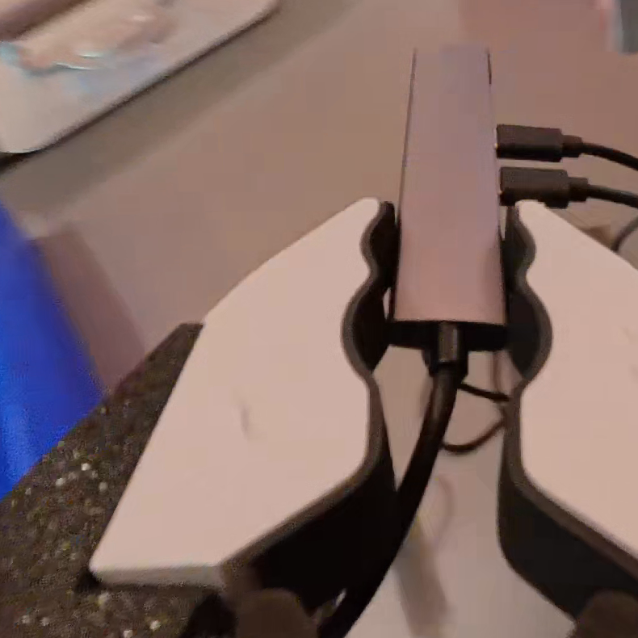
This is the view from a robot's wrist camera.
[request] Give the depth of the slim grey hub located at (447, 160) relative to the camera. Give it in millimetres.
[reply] 136 mm
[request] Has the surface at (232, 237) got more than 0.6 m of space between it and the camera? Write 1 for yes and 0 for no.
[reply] 0
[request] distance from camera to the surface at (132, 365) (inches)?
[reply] 13.5 in
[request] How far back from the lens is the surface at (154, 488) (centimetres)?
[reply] 7.7 cm
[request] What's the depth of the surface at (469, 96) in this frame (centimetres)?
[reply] 14.9 cm
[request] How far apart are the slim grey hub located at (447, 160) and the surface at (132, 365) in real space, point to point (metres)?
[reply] 0.241 m
